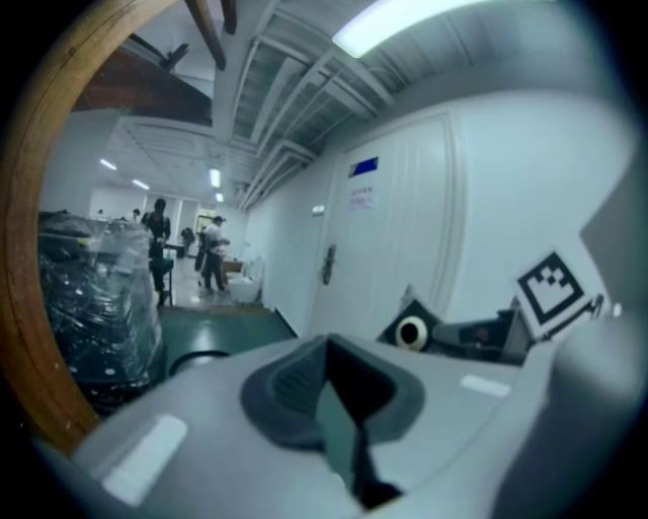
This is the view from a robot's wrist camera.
closest between the surface at (279, 168) and the surface at (312, 168):
the surface at (312, 168)
depth of the surface at (236, 220):
4.41 m
distance camera to the surface at (424, 306):
0.23 m
the surface at (272, 213) depth (from camera):
2.91 m
the surface at (279, 168) / the surface at (360, 237) distance:
2.21 m
